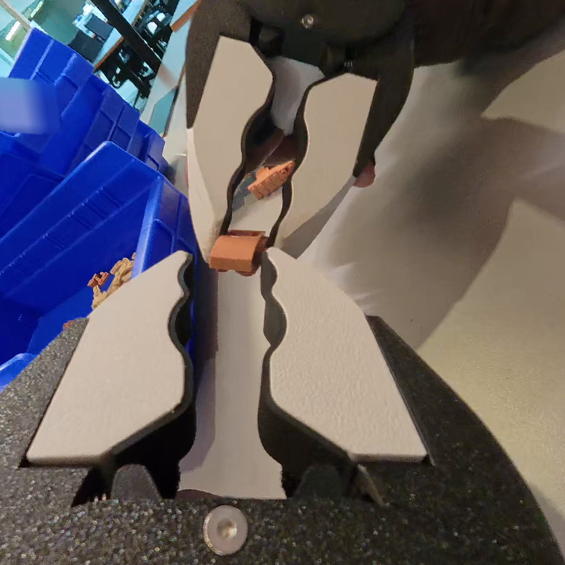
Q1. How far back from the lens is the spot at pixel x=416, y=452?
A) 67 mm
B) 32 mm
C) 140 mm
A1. A

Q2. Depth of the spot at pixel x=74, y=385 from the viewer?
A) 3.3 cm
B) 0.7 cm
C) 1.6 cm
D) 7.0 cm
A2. D

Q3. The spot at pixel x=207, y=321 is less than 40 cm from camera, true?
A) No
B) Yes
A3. B

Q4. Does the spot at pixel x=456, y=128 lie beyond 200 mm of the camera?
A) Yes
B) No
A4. A

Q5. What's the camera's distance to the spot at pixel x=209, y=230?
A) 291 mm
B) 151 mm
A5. B

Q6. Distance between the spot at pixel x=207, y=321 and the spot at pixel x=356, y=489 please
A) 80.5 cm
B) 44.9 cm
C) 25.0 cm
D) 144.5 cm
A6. C

